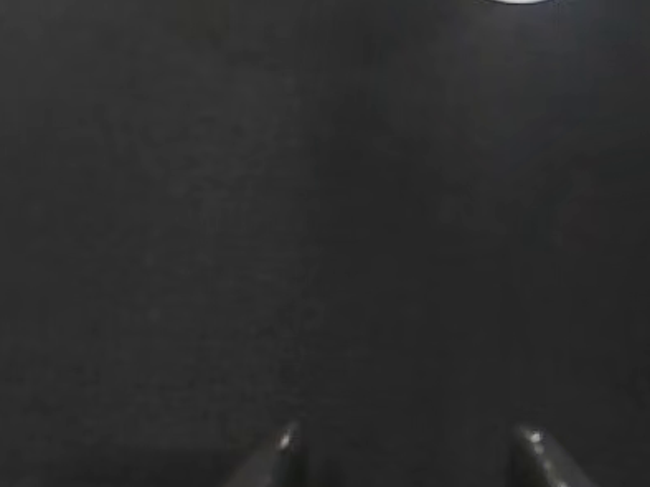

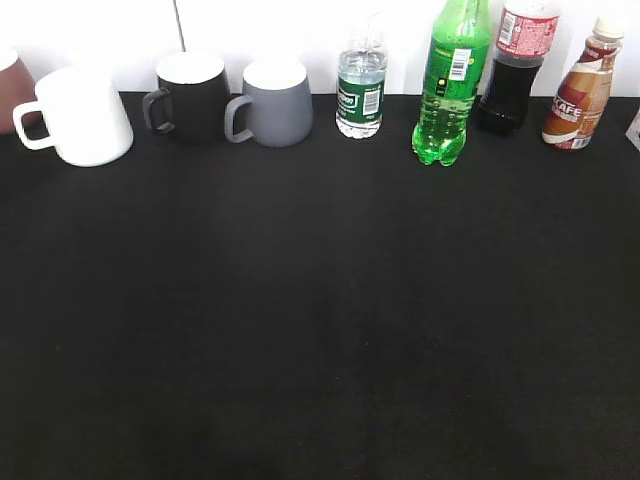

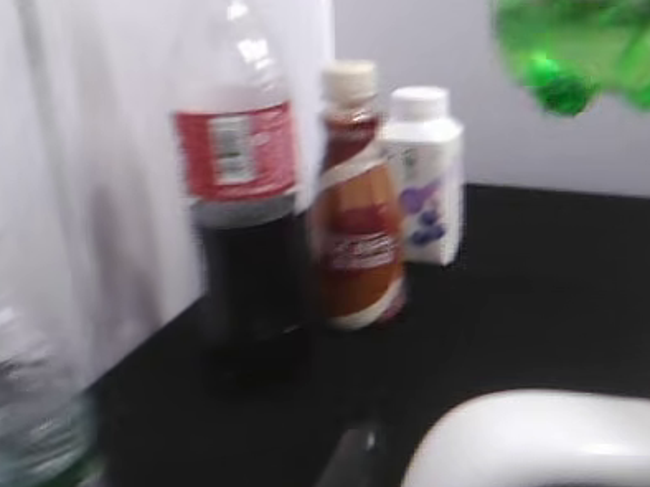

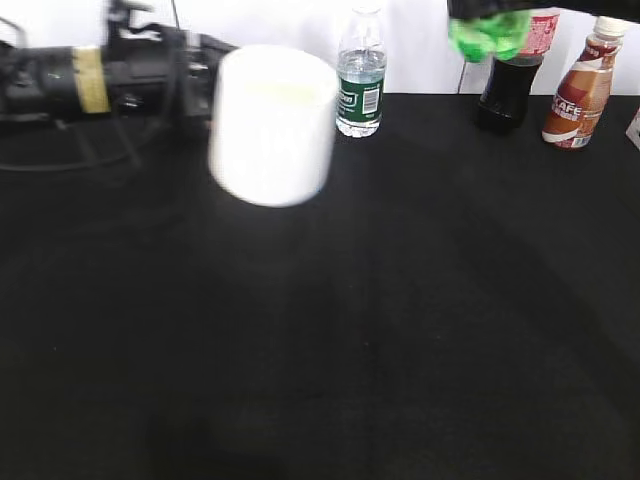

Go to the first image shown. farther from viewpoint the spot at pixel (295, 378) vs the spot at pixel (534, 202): the spot at pixel (534, 202)
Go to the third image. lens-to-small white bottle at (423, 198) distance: 0.53 m
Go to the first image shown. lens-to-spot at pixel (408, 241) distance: 0.34 m
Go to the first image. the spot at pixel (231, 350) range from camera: 0.31 m
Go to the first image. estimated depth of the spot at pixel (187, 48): 0.42 m
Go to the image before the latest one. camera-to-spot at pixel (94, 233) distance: 0.42 m
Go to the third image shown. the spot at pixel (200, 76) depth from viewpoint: 0.37 m
